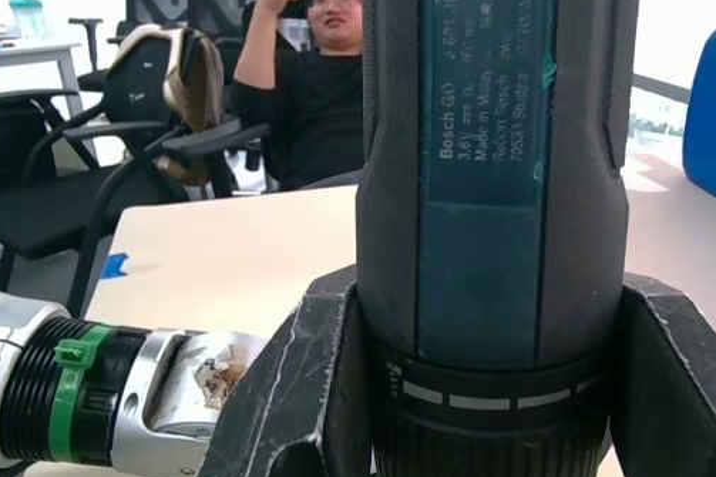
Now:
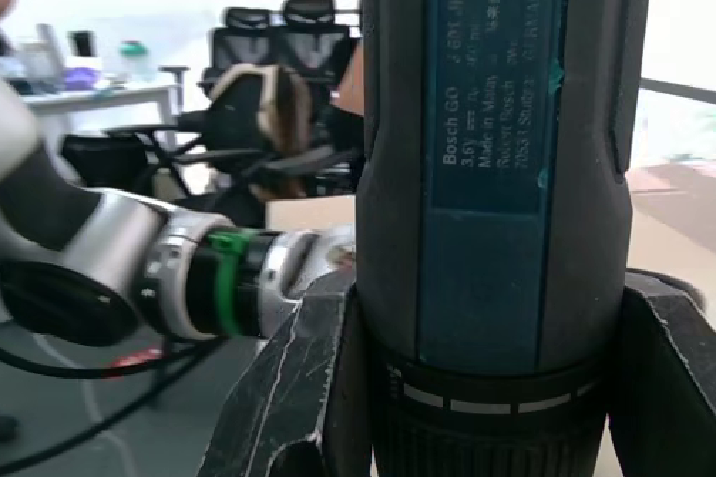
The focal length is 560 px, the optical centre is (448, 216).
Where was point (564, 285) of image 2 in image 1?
on the gripper
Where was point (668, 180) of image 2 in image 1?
hidden
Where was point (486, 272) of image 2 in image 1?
moved
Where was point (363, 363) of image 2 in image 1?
on the gripper
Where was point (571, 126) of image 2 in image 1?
on the gripper
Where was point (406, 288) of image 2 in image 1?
on the gripper
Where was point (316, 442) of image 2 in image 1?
on the gripper
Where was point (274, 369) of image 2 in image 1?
on the gripper
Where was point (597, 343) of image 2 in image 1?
on the gripper
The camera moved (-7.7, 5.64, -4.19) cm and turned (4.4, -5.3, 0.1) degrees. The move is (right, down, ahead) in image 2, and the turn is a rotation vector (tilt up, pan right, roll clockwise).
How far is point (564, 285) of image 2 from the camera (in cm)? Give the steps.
Match in image 1: it moves with the camera, so can't triangulate
Depth by eye ≈ 6.8 cm
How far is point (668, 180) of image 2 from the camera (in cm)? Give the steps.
Match in image 1: hidden, so can't triangulate
Depth by eye ≈ 72.2 cm
